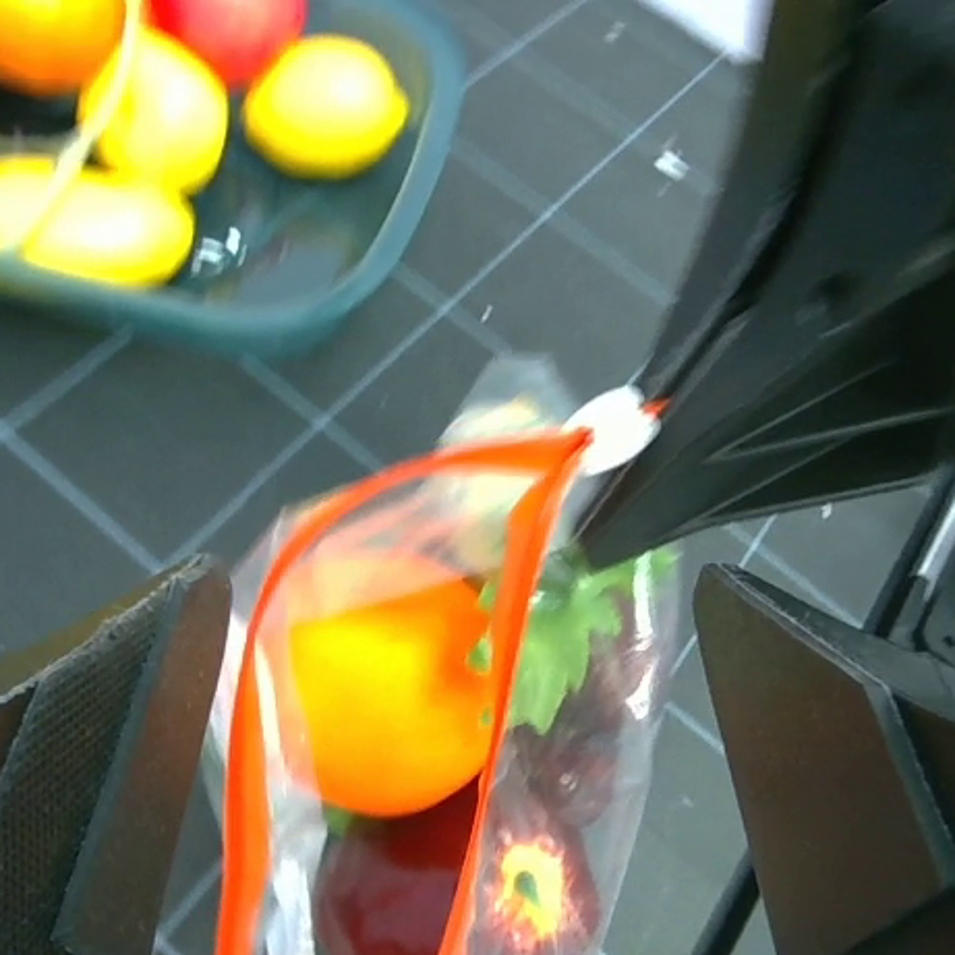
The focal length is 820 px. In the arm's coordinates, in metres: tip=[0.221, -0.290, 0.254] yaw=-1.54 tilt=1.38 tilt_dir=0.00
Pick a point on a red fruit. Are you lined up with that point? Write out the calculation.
Red fruit: pixel (237, 21)
Where the gripper would land if it went straight down: (442, 629)
Gap right in the picture: about -0.097 m
Gap up in the picture: about 0.345 m
Picture right, in the arm's axes = (cos(yaw), sin(yaw)) = (cos(-1.54), sin(-1.54)) = (0.031, -1.000)
Picture up, in the arm's axes = (-sin(yaw), cos(yaw)) = (1.000, 0.031)
Move = gap right * picture right + gap up * picture up = -0.097 * (0.031, -1.000) + 0.345 * (1.000, 0.031) = (0.342, 0.108) m
Target = tip + move = (0.221, -0.290) + (0.342, 0.108) = (0.563, -0.182) m
Distance to move = sqrt(0.342^2 + 0.108^2) = 0.359 m
Lined up (within 0.02 m)? 0.359 >= 0.02, so no
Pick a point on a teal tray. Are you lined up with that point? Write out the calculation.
Teal tray: pixel (293, 253)
Where the gripper would land if it went straight down: (442, 629)
Gap right in the picture: about -0.065 m
Gap up in the picture: about 0.282 m
Picture right, in the arm's axes = (cos(yaw), sin(yaw)) = (cos(-1.54), sin(-1.54)) = (0.031, -1.000)
Picture up, in the arm's axes = (-sin(yaw), cos(yaw)) = (1.000, 0.031)
Move = gap right * picture right + gap up * picture up = -0.065 * (0.031, -1.000) + 0.282 * (1.000, 0.031) = (0.280, 0.074) m
Target = tip + move = (0.221, -0.290) + (0.280, 0.074) = (0.501, -0.216) m
Distance to move = sqrt(0.280^2 + 0.074^2) = 0.290 m
Lined up (within 0.02 m)? 0.290 >= 0.02, so no
